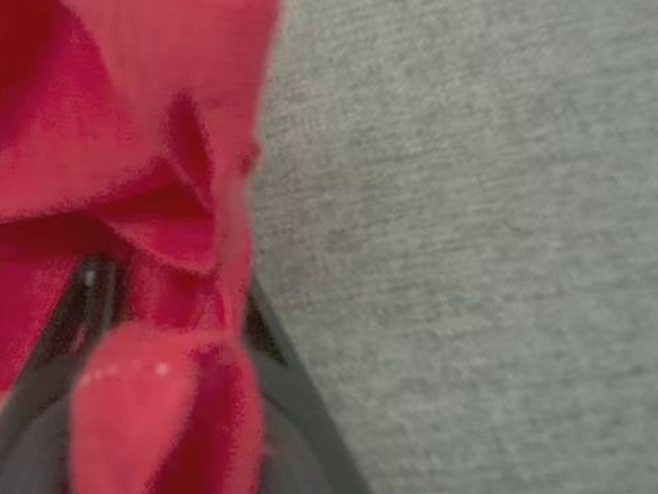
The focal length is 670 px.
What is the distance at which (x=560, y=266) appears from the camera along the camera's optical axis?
97 mm

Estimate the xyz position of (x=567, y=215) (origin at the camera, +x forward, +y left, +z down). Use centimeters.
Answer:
(10.0, -3.0, -0.4)

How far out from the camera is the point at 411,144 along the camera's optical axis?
4.21 inches

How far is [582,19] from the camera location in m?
0.115

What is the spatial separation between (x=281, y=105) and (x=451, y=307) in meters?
0.042

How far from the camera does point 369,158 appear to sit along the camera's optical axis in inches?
4.19

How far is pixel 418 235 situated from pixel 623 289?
25 mm

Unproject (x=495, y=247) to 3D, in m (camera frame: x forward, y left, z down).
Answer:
(0.099, -0.021, 0.000)

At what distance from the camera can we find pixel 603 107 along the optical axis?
0.353 feet

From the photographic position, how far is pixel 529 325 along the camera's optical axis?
9.4cm

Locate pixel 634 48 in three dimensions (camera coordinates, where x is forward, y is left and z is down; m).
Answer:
(0.112, -0.043, -0.029)

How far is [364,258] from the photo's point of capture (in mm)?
99

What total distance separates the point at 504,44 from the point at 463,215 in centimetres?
3.2

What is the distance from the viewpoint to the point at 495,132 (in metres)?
0.107

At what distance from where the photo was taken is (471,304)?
3.76 inches

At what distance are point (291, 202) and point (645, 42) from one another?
0.186ft

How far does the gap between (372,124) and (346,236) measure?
20 mm
